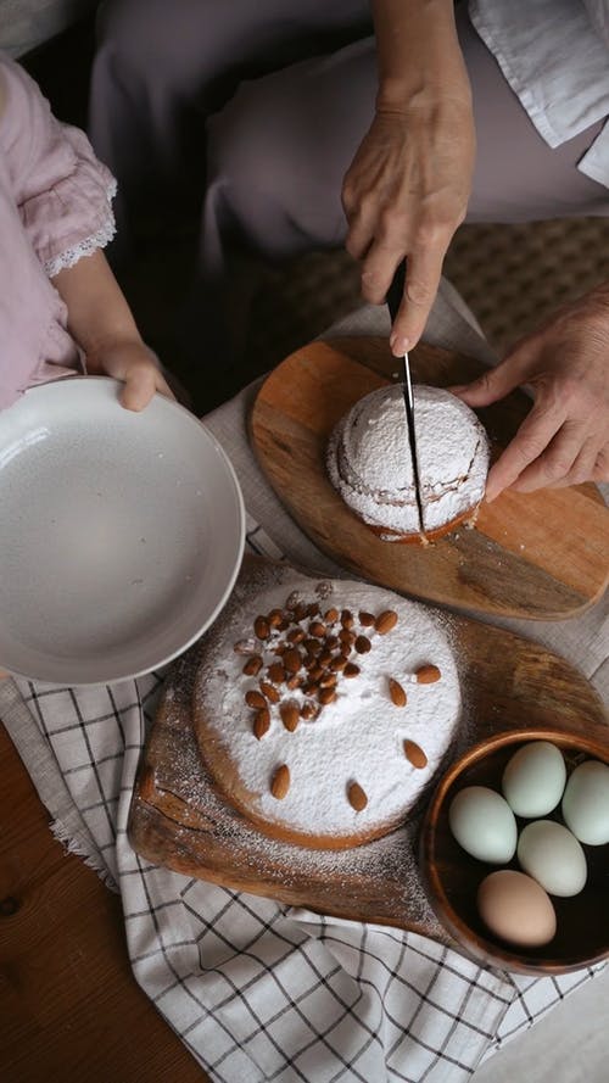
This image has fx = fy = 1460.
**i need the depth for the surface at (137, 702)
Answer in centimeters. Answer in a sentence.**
The surface at (137, 702) has a depth from the camera of 105.0 cm.

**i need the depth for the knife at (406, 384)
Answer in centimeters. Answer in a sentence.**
The knife at (406, 384) has a depth from the camera of 103.0 cm.

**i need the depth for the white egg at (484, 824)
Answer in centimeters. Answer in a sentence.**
The white egg at (484, 824) has a depth from the camera of 95.9 cm.

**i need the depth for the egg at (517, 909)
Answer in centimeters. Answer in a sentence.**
The egg at (517, 909) has a depth from the camera of 93.6 cm.

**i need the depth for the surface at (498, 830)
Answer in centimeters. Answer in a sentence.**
The surface at (498, 830) has a depth from the camera of 96.0 cm.

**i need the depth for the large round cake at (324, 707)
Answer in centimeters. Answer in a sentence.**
The large round cake at (324, 707) has a depth from the camera of 97.1 cm.

